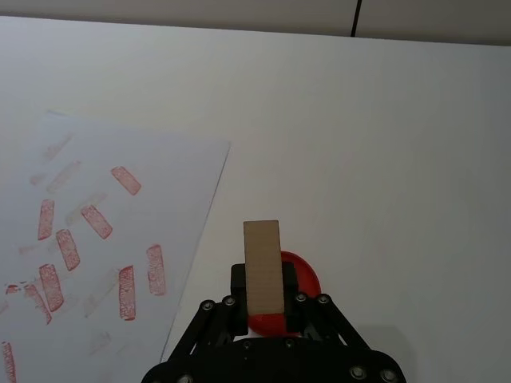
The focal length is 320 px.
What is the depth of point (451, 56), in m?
0.34
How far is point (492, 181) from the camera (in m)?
0.27
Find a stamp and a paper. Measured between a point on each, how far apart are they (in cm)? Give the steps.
Stamp: at (156, 271), depth: about 25.7 cm
Paper: at (107, 201), depth: about 29.1 cm
Difference across the image: about 8.0 cm
Depth difference = 29.1 - 25.7 = 3.4 cm
Total distance = sqrt(difference across the image^2 + depth difference^2) = sqrt(8.0^2 + 3.4^2) = 8.7 cm
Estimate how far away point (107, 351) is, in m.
0.23
